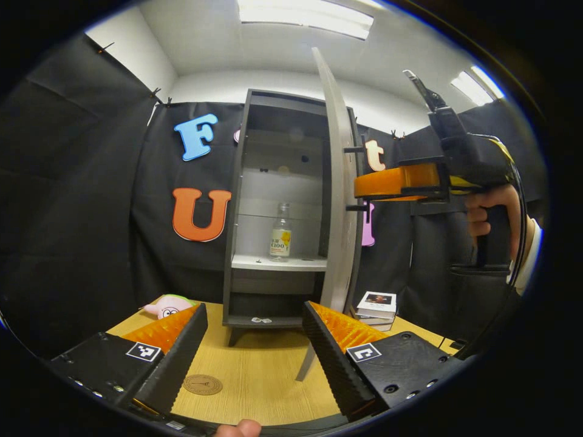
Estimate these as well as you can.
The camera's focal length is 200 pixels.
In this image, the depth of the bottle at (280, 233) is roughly 57cm.
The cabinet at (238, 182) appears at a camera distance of 50cm.
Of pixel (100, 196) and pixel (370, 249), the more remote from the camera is pixel (370, 249).
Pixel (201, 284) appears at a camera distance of 83cm.
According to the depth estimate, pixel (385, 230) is 114cm from the camera.
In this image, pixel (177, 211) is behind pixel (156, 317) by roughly 31cm.
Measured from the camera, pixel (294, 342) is 54cm away.
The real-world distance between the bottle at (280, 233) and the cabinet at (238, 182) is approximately 21cm.
